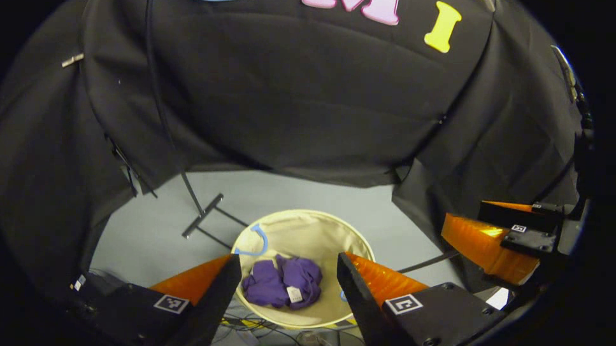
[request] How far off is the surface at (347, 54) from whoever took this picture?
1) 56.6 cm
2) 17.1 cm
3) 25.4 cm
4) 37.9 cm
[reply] 1
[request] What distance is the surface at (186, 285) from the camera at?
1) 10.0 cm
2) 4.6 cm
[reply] 1
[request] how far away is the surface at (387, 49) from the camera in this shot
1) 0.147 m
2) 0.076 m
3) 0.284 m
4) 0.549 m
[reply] 4
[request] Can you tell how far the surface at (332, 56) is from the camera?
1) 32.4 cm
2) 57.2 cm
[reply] 2
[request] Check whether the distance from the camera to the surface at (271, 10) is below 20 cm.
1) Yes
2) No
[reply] 2
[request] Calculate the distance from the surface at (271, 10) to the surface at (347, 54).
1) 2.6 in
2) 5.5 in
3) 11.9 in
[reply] 3
